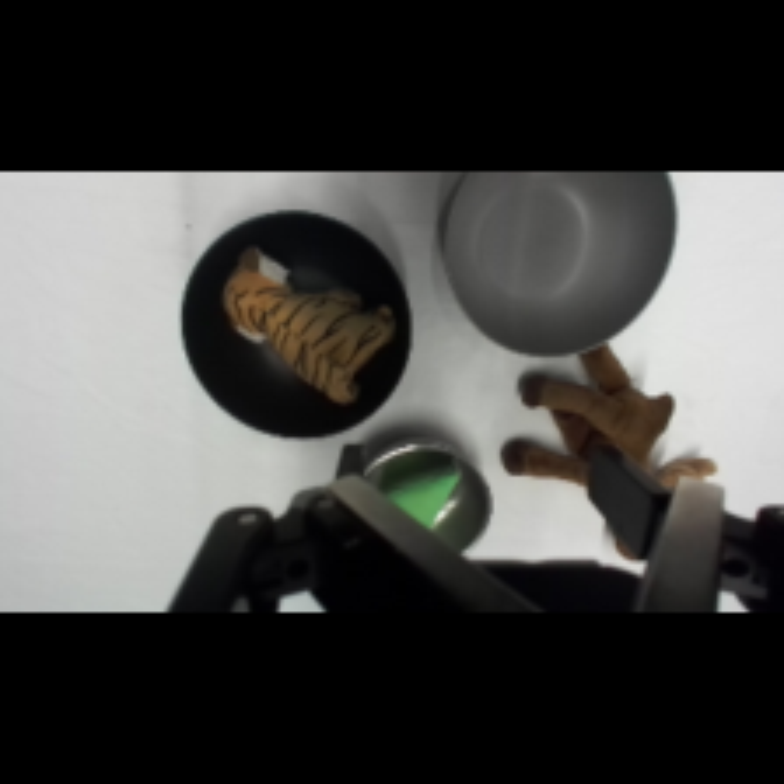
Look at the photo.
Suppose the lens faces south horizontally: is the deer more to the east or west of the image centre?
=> West
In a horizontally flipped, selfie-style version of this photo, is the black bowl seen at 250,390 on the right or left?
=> Right
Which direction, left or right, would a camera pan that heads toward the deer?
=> Right
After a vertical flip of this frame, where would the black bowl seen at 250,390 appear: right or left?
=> Left
